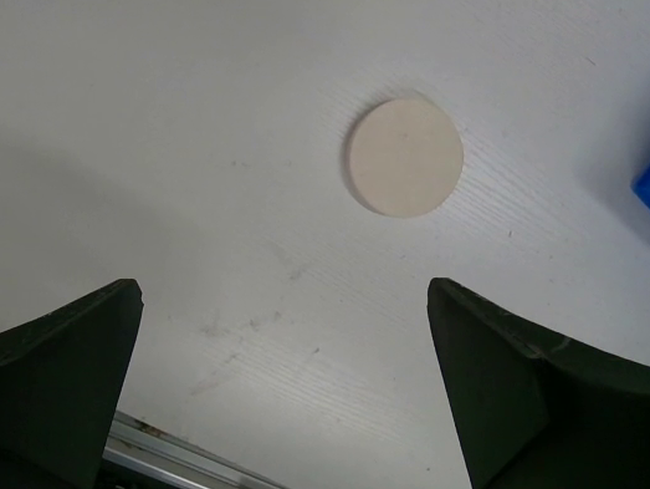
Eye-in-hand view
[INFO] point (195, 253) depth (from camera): 35.7 cm
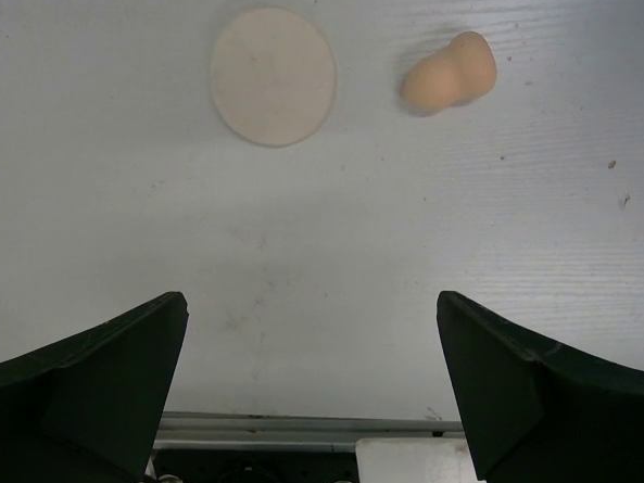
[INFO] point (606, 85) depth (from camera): 26.9 cm
